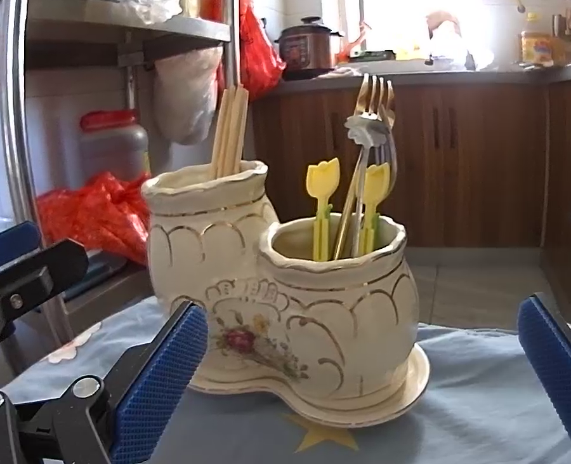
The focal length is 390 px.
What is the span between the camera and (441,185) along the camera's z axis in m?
1.417

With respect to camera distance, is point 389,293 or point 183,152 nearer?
point 389,293

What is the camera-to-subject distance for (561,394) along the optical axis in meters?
0.072

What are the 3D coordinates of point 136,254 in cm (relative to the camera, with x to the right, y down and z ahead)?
(-25.1, 4.1, 62.4)

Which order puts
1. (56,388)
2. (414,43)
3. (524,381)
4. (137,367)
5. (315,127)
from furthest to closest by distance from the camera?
1. (414,43)
2. (315,127)
3. (56,388)
4. (524,381)
5. (137,367)

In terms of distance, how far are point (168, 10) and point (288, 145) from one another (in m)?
1.067

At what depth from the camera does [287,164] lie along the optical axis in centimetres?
165.9

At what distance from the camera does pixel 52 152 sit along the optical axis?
811 millimetres

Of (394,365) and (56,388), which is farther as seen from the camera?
(56,388)

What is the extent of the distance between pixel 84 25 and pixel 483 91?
51.11 inches

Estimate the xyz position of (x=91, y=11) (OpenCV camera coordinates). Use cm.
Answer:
(-30.9, -31.0, 46.7)

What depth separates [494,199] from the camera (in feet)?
4.419

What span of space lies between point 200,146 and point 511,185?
3.793 feet

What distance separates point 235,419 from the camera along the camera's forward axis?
0.238 m

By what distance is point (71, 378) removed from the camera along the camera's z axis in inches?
10.95

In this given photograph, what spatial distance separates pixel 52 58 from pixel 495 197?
1.525 m

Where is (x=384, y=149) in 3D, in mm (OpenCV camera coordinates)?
(62, -52, 237)

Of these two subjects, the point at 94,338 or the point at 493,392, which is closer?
the point at 493,392

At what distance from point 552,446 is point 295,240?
20.1 centimetres

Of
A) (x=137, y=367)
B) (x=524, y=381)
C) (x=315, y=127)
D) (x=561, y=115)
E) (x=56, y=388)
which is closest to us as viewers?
(x=137, y=367)

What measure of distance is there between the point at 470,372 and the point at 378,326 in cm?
10.9

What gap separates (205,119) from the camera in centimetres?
113.5

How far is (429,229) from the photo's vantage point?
4.917ft
